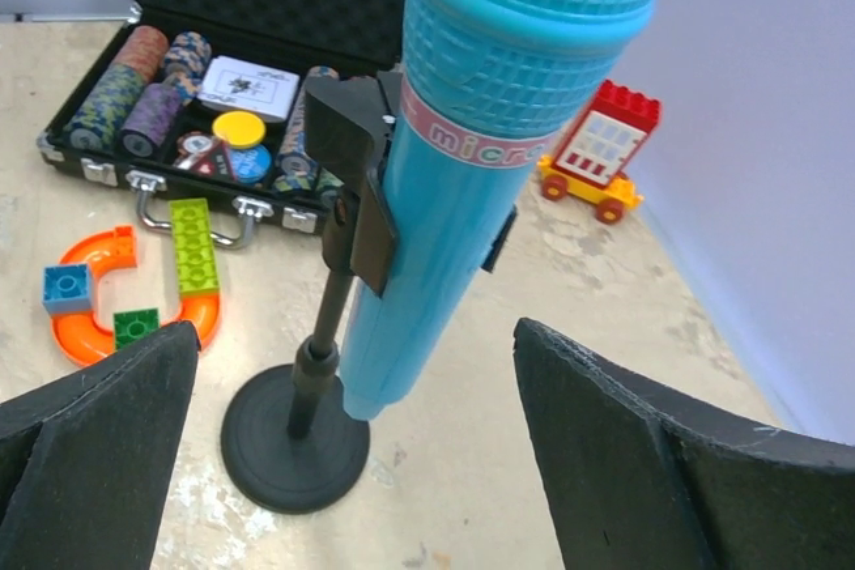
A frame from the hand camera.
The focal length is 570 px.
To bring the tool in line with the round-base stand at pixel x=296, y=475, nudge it left.
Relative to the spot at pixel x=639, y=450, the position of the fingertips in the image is higher.
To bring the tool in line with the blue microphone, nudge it right.
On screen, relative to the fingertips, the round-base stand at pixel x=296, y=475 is lower.
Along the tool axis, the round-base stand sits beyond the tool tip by 8.1 cm.
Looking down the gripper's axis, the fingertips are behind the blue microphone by 0.9 cm.
